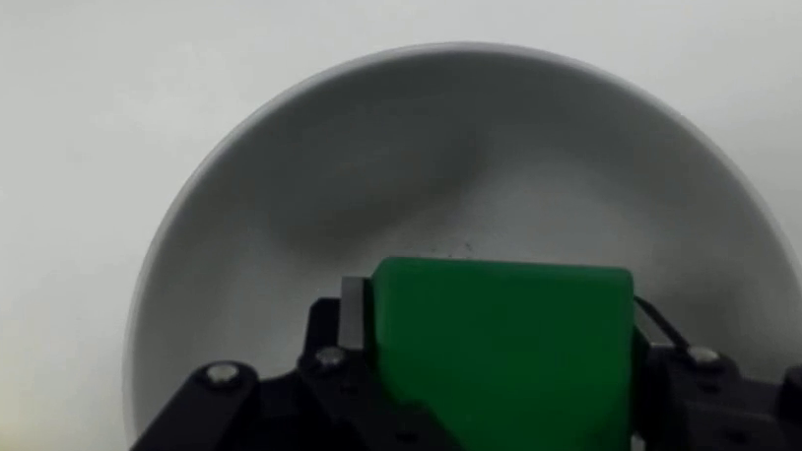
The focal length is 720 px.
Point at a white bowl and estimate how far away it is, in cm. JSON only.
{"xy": [465, 149], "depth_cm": 19.6}
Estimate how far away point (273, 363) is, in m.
0.216
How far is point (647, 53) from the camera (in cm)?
24.7
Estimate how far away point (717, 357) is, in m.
0.127
